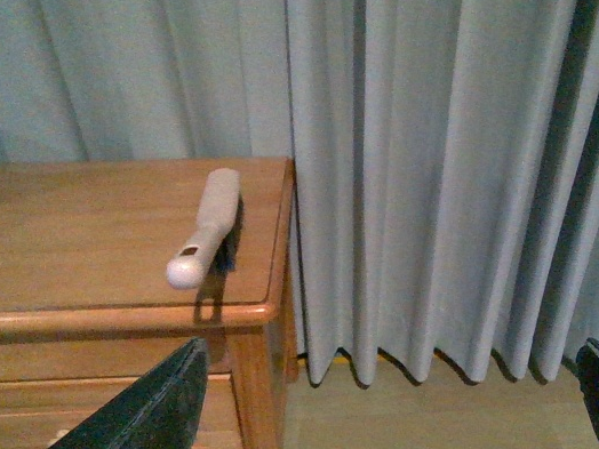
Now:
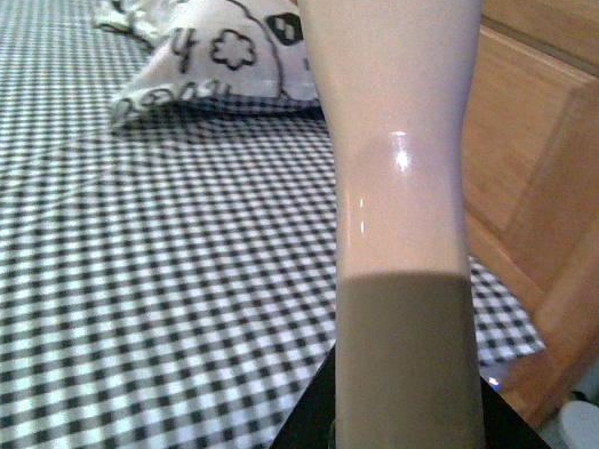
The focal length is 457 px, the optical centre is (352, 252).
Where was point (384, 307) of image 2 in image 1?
moved
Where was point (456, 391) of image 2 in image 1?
on the gripper
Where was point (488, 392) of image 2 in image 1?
on the gripper
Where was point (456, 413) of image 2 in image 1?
on the gripper
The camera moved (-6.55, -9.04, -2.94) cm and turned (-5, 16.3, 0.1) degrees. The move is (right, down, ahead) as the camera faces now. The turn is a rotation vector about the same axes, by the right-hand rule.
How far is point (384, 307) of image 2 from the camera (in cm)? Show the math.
Match in image 1: it moved, so can't triangulate
Depth by eye: about 7.3 cm
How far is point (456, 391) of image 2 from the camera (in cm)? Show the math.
Match in image 1: it moves with the camera, so can't triangulate
Depth by eye: about 7.0 cm
